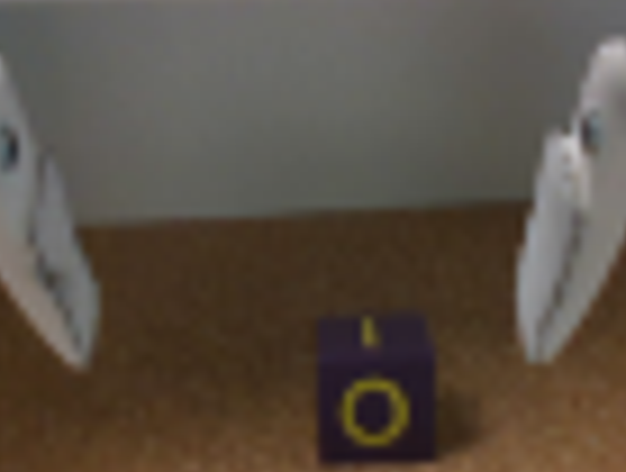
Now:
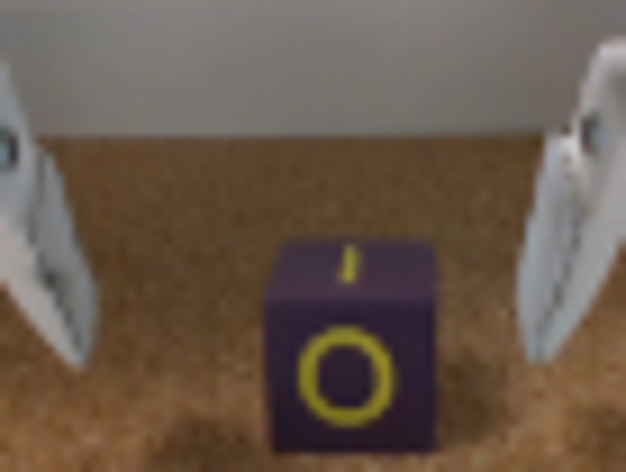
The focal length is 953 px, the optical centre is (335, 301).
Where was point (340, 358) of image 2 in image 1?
[370, 399]
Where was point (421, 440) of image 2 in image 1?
[426, 451]
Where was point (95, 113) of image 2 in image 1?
[109, 204]
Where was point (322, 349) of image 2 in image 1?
[357, 393]
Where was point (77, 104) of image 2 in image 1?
[93, 197]
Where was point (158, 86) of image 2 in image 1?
[162, 179]
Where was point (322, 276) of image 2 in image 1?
[352, 342]
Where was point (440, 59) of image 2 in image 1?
[395, 148]
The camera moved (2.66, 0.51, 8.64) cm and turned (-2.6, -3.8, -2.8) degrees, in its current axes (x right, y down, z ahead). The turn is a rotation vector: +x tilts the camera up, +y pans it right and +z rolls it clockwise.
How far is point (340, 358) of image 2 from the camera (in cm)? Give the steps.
In image 1: (370, 399)
Lens distortion: small
With the camera's turn undone = (370, 399) rotated by (2.6, 3.8, 2.8) degrees = (429, 359)
Disparity in x = 429 - 340 = 89 px
Pixels from centre = 429 - 335 = 94 px
Depth = (focal length * move right - pixels from centre * move ahead) / disparity = (953 * 2.66 - 94 * 8.64) / 89 = (2534.98 - 812.16) / 89 = 1722.82 / 89 = 19.4 cm
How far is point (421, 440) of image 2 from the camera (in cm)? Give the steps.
In image 1: (426, 451)
Lens distortion: small
With the camera's turn undone = (426, 451) rotated by (2.6, 3.8, 2.8) degrees = (483, 414)
Disparity in x = 483 - 421 = 62 px
Pixels from centre = 483 - 335 = 148 px
Depth = (focal length * move right - pixels from centre * move ahead) / disparity = (953 * 2.66 - 148 * 8.64) / 62 = (2534.98 - 1278.72) / 62 = 1256.26 / 62 = 20.3 cm
